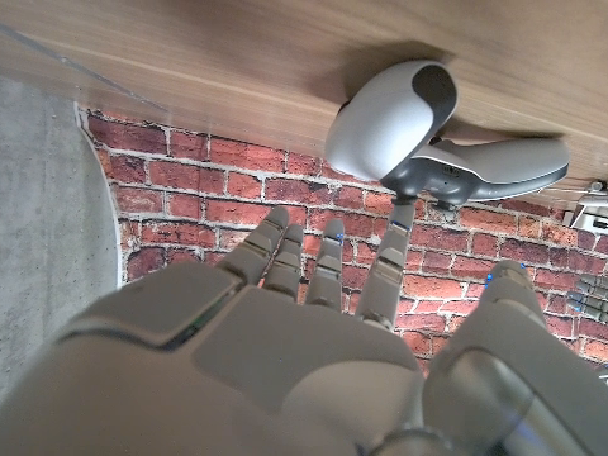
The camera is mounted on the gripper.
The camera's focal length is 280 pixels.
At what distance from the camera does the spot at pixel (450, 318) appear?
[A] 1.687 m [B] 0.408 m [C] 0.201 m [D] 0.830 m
D
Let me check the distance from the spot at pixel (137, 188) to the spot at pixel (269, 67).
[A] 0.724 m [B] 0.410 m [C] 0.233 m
A
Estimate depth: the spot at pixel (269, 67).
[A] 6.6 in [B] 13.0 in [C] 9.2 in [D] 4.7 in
A
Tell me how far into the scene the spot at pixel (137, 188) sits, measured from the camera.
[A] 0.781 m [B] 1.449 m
A
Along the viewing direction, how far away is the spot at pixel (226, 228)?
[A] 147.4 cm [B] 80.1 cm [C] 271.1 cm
B
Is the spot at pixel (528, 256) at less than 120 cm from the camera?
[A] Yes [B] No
A
